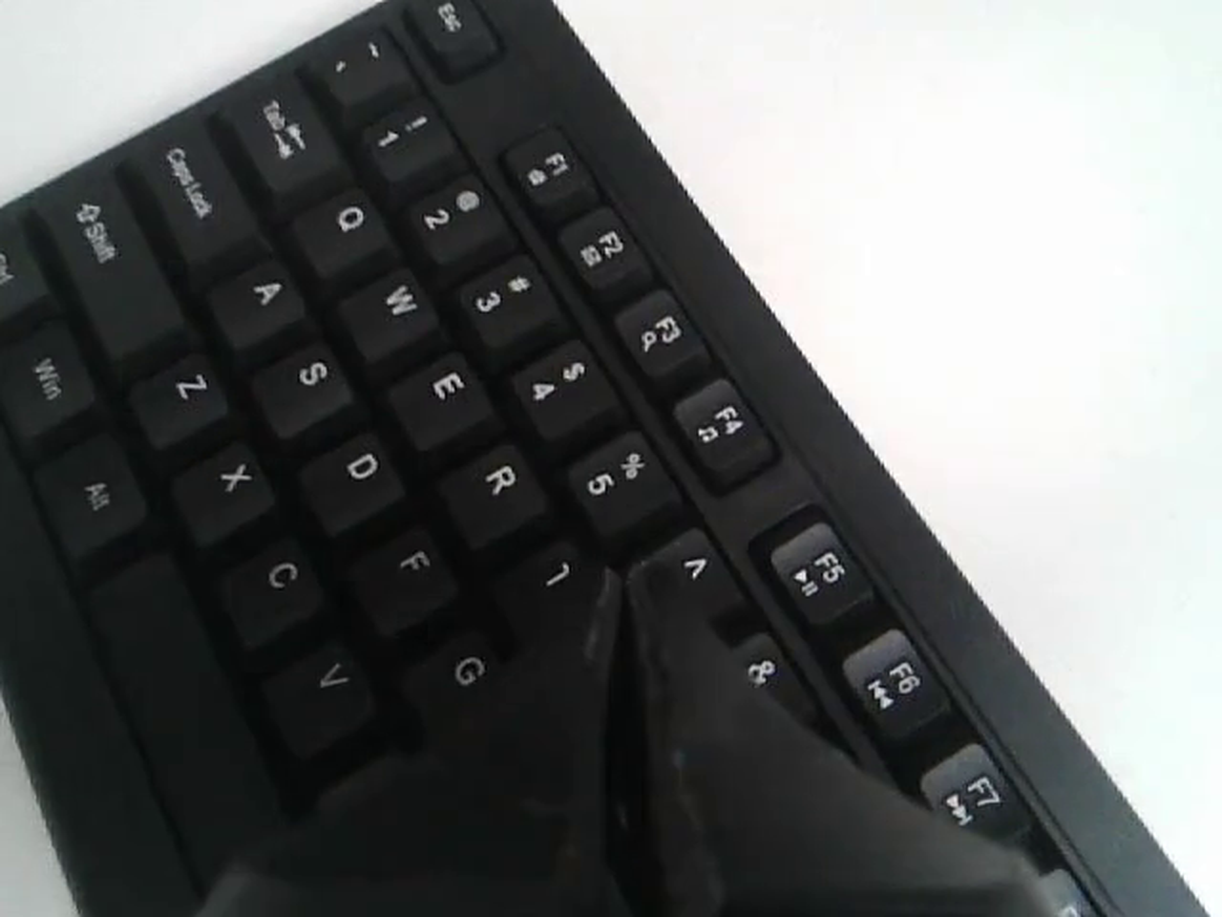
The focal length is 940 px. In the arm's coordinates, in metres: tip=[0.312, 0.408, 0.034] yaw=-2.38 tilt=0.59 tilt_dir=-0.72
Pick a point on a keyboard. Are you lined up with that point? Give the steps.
Keyboard: pixel (384, 352)
Spot straight below the gripper: (625, 680)
Gap right in the picture ≈ -0.042 m
Gap up in the picture ≈ 0.053 m
Picture right, in the arm's axes = (cos(yaw), sin(yaw)) = (cos(-2.38), sin(-2.38)) = (-0.724, -0.690)
Picture up, in the arm's axes = (-sin(yaw), cos(yaw)) = (0.690, -0.724)
Move = gap right × picture right + gap up × picture up = -0.042 × (-0.724, -0.690) + 0.053 × (0.690, -0.724) = (0.067, -0.009) m
Target = tip + move = (0.312, 0.408) + (0.067, -0.009) = (0.379, 0.399) m
Length of the move = √(0.067² + (-0.009)²) = 0.068 m
Lined up (within 0.02 m)? 0.068 ≥ 0.02, so no
